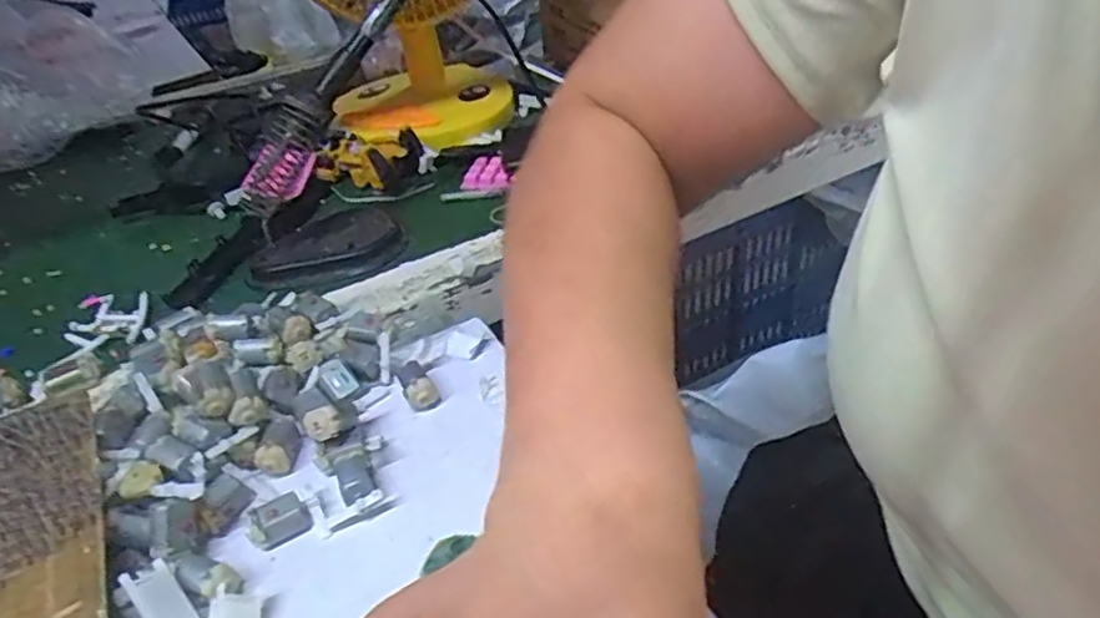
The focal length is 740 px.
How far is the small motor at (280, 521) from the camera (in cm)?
36.2
